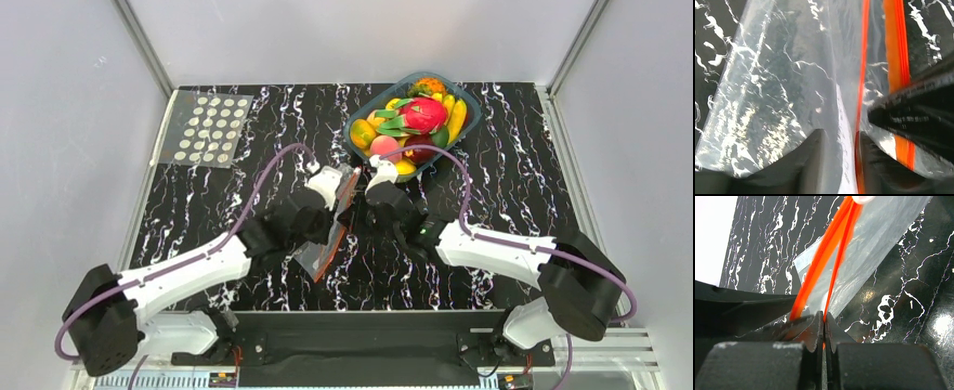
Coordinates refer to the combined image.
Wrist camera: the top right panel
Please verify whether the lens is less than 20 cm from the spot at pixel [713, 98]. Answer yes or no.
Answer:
No
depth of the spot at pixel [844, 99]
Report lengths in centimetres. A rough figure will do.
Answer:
Roughly 27 cm
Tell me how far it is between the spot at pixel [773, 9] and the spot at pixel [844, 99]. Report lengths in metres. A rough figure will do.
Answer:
Roughly 0.14 m
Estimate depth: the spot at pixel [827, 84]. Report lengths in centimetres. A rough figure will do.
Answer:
Roughly 27 cm
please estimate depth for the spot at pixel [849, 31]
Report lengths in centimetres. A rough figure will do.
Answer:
Roughly 28 cm
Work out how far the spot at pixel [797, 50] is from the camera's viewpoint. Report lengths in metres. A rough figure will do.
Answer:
Roughly 0.28 m
